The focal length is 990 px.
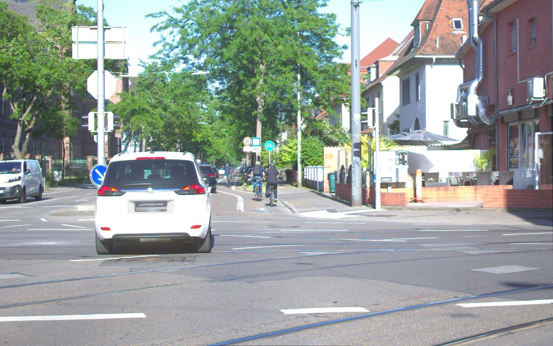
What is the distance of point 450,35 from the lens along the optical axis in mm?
55465

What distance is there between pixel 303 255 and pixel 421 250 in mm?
2246

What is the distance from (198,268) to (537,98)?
2182 centimetres

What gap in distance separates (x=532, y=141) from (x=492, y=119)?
2697mm

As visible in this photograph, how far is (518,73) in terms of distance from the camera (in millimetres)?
37336

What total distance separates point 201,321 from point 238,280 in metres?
3.30

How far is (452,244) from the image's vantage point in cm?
1796

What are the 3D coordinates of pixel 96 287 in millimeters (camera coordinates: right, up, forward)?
(-2125, -1392, 11767)

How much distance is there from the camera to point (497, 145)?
41.3m

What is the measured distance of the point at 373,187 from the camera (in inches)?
1311

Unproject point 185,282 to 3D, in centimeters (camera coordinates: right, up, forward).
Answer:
(-110, -139, 1226)

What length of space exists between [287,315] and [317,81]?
5766 cm

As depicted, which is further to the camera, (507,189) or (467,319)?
(507,189)

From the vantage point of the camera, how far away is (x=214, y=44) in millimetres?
63622

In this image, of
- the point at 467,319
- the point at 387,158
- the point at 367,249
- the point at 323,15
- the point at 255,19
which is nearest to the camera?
the point at 467,319

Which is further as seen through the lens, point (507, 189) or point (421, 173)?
point (421, 173)

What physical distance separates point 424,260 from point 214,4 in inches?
2144

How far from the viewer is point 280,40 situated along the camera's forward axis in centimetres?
6159

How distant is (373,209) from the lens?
32.6 meters

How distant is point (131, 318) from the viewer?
9424 mm

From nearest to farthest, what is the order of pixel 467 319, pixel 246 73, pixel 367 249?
1. pixel 467 319
2. pixel 367 249
3. pixel 246 73

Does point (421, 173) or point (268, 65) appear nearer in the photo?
point (421, 173)

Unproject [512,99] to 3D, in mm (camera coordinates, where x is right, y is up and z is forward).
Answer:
(9231, 2700, 38276)
